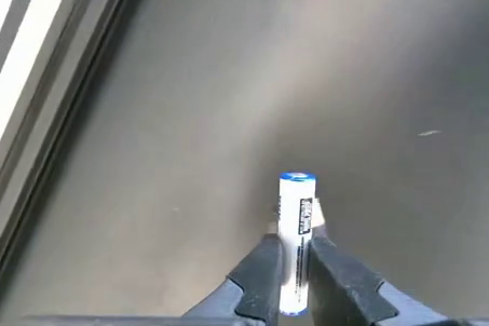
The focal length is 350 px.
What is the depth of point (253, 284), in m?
0.072
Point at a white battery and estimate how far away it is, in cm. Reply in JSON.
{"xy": [298, 182], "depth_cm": 10.2}
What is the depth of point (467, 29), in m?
0.168
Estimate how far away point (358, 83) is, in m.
0.173
